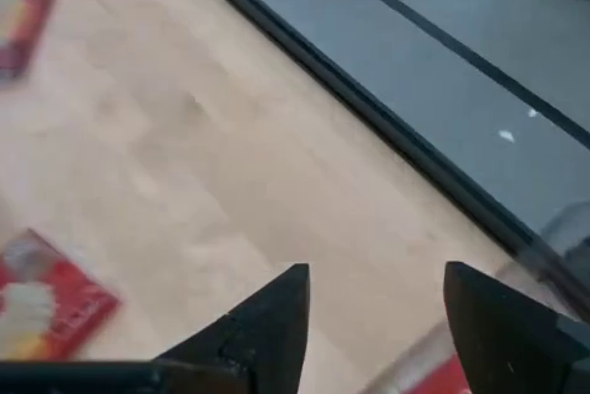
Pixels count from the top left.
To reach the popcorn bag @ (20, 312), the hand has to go left.
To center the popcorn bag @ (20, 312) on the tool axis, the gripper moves 235 millimeters to the left and 112 millimeters down.
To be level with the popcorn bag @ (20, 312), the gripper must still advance 144 millimeters.
